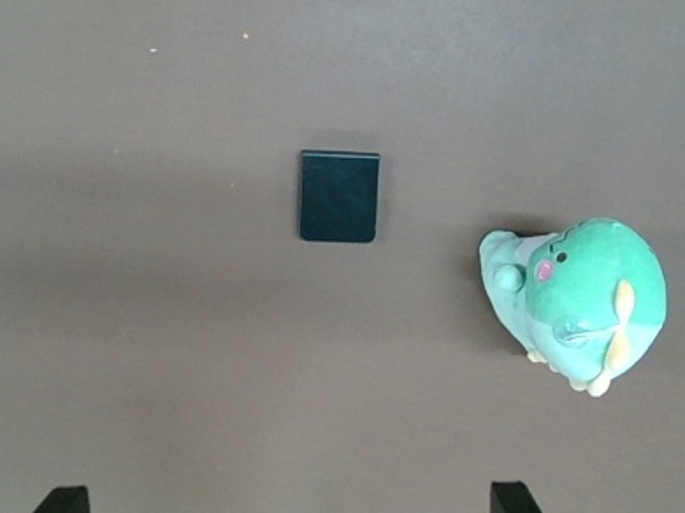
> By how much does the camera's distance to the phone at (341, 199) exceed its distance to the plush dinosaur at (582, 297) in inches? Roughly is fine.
6
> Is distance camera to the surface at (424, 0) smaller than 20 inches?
no
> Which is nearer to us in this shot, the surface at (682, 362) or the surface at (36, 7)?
surface at (36, 7)
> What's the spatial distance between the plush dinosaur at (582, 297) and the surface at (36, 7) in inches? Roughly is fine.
20
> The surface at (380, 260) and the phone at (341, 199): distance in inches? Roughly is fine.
3
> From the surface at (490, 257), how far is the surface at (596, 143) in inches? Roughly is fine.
6
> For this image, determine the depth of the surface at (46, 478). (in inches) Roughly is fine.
28
